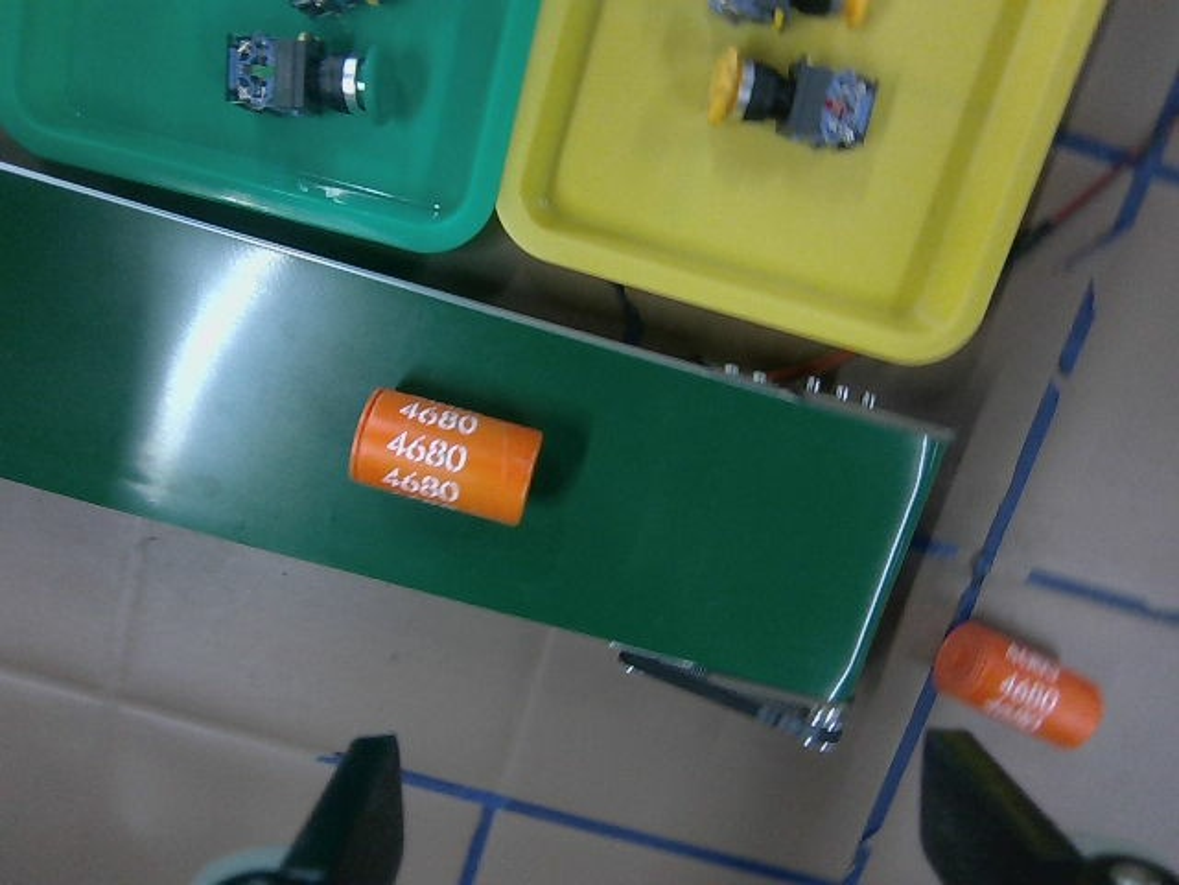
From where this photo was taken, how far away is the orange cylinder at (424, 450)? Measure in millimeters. 389 millimeters.
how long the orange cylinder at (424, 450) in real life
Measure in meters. Roughly 0.083 meters.
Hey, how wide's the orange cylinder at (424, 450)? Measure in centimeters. 4.6 centimeters or so.
